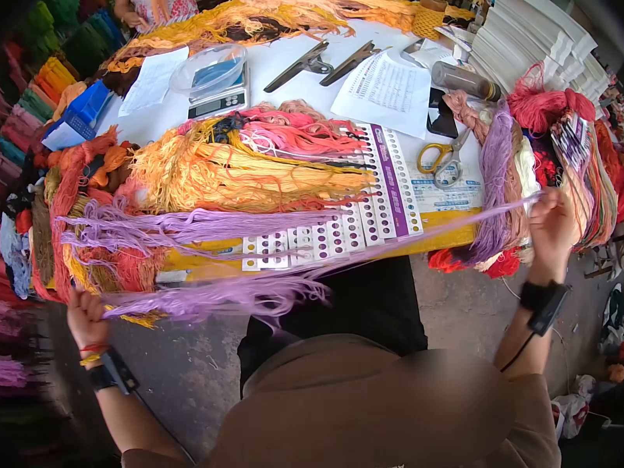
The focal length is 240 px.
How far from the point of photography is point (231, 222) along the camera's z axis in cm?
38.8

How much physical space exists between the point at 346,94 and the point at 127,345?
1.397 m

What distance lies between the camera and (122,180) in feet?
1.344

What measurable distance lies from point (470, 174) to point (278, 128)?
40.8 cm

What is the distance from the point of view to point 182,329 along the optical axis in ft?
3.154

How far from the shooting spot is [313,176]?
39.4 cm

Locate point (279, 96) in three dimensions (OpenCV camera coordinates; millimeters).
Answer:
(-76, -320, 491)

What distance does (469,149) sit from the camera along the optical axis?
0.440 meters

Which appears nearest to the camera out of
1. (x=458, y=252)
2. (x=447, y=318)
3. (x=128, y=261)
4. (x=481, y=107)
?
(x=128, y=261)

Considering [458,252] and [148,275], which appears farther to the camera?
[458,252]

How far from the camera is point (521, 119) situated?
38.1cm

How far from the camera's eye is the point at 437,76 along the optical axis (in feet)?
1.514

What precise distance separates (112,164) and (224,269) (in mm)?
357

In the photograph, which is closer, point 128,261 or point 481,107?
point 128,261

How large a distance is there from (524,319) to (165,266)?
588 millimetres

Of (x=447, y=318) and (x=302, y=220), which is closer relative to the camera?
(x=302, y=220)

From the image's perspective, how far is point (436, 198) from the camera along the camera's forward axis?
409mm

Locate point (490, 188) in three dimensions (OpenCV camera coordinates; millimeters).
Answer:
(357, -93, 377)

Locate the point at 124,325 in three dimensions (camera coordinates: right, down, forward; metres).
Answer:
(-0.943, 0.456, 0.868)

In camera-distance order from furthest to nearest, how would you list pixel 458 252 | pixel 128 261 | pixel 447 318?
1. pixel 447 318
2. pixel 458 252
3. pixel 128 261

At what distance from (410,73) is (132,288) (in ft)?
2.716

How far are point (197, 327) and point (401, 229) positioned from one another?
0.994 m

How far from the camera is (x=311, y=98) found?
486mm
